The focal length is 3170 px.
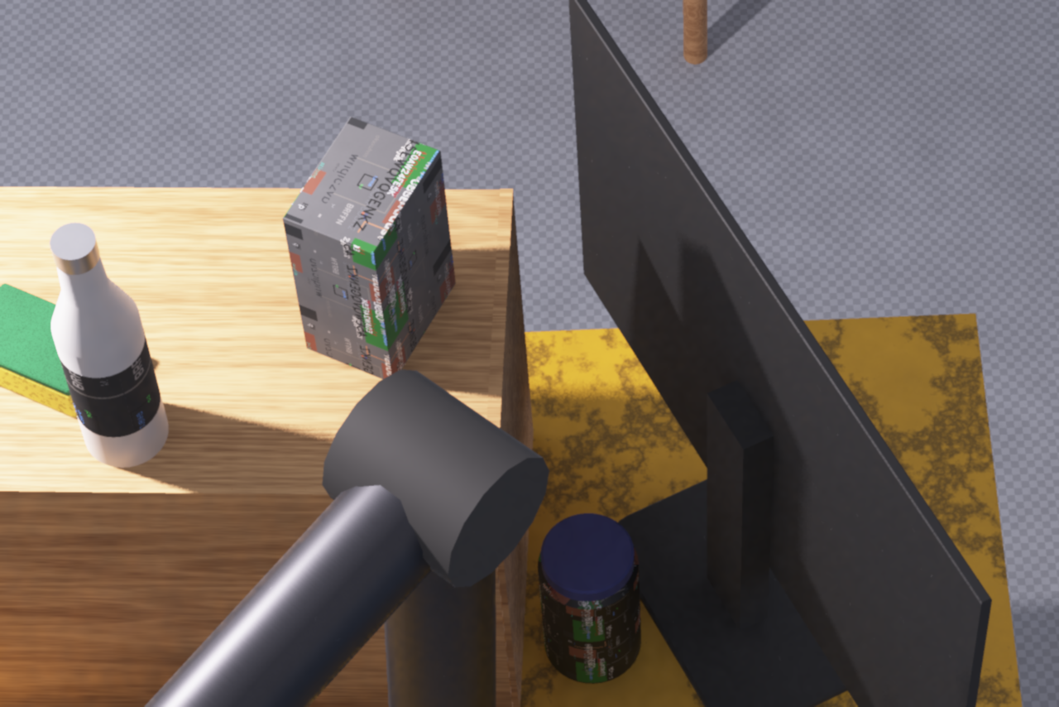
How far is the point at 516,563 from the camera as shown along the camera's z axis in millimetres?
2435

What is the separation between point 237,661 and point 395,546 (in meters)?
0.119

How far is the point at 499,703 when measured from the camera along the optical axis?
8.090 ft

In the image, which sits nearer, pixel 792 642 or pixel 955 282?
pixel 792 642

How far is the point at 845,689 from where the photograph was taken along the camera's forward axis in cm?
248.2

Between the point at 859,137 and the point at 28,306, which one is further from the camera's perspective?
the point at 859,137

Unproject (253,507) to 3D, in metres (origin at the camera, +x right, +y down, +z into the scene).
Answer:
(-0.194, 0.108, 2.233)

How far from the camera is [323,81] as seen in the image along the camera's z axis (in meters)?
3.736

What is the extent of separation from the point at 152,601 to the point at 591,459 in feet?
1.427

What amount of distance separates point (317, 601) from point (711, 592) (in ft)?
2.135

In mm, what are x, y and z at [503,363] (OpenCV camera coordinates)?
(-19, 7, 2269)

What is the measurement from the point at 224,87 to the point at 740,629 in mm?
1439

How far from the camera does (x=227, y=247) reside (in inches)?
92.06

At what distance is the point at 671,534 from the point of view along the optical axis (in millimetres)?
2563

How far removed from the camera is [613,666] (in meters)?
2.480

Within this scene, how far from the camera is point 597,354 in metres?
2.676
